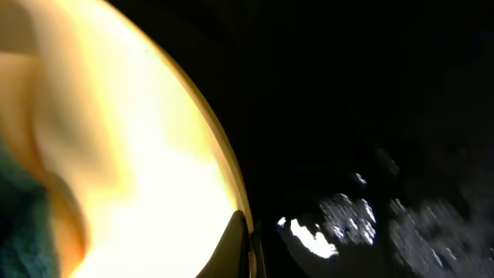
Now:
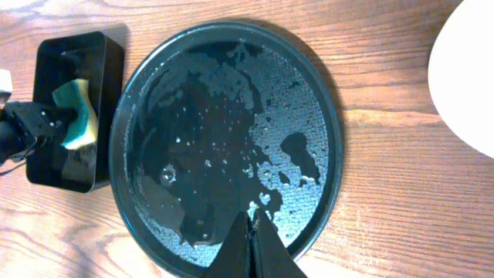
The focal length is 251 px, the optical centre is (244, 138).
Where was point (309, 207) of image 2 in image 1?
out of view
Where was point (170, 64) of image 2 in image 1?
out of view
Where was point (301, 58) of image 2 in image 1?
out of view
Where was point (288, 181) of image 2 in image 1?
out of view
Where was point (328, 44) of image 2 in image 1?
out of view
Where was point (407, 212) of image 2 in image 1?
out of view
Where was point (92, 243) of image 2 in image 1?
out of view
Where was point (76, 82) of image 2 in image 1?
out of view
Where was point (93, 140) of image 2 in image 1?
out of view
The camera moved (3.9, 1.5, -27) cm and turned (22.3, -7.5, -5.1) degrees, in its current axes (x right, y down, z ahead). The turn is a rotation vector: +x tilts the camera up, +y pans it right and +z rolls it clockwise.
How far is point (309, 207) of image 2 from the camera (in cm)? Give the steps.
Same point in image 1: out of view, so can't triangulate
Depth by eye ~ 30.4 cm
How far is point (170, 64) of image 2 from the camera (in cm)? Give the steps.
Same point in image 1: out of view, so can't triangulate
Depth by eye ~ 38.9 cm
